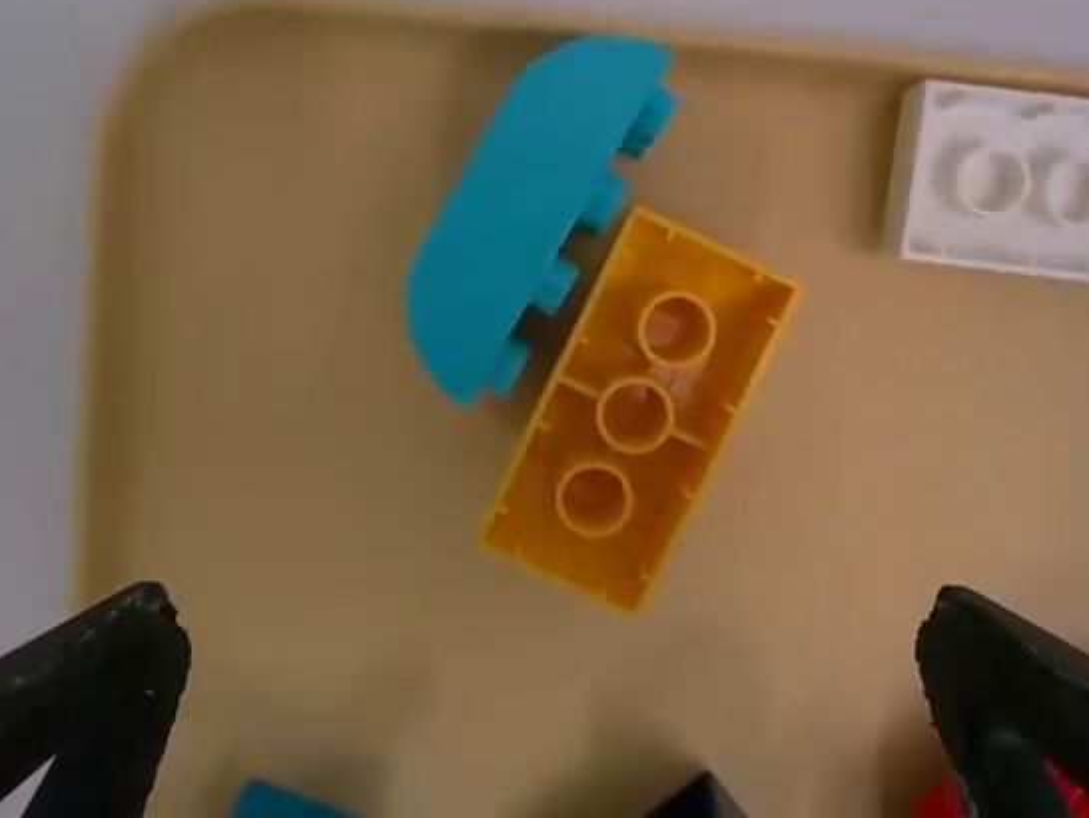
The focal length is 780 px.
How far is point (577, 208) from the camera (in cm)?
12.3
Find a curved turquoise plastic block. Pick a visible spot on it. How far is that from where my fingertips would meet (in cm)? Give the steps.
Where the fingertips would meet: pixel (547, 629), depth ≈ 9.5 cm
Curved turquoise plastic block: pixel (517, 220), depth ≈ 12.4 cm
Ahead = object depth - fingertip depth = 12.4 - 9.5 = 2.9 cm
Right of the fingertips ≈ -0.5 cm
Down from the fingertips ≈ -5.4 cm
Total distance = √(ahead² + right² + down²) = √(2.9² + (-0.5)² + (-5.4)²) = 6.1 cm
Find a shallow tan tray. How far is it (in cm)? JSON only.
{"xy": [290, 380], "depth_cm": 15.8}
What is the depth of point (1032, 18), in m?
0.15
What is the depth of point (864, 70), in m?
0.15
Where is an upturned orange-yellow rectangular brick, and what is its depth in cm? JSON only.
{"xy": [637, 417], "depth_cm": 13.8}
